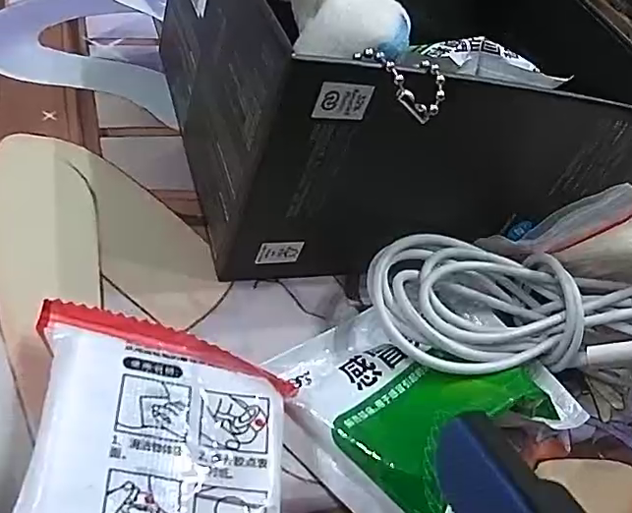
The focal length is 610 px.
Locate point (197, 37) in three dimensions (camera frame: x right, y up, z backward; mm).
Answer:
(-36, 69, -179)

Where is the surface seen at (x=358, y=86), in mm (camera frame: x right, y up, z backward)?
(10, 37, -130)

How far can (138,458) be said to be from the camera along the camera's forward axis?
10.6 centimetres

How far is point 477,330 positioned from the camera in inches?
6.36

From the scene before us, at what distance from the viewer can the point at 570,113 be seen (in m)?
0.16

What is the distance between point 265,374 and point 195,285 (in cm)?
4.3

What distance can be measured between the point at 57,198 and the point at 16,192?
13mm

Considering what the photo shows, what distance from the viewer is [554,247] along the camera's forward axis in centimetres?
17.2

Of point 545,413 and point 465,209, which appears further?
point 465,209

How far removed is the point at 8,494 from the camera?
113 mm

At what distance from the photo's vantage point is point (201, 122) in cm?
17.8

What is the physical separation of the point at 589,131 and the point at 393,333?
0.09m

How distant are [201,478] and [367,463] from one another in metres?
0.04

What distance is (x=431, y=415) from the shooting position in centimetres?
14.8

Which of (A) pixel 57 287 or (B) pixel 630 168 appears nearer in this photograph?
(A) pixel 57 287

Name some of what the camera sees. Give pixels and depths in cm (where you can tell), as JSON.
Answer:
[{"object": "red-edged white packet", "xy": [160, 473], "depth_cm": 10.6}, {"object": "white plush toy", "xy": [342, 1], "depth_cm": 16.9}, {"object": "black box", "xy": [396, 168], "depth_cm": 15.6}, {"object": "green-and-white pouch", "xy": [406, 424], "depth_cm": 14.6}, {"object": "coiled white cable", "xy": [494, 301]}]

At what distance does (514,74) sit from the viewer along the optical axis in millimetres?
236

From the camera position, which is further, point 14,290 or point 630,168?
point 630,168
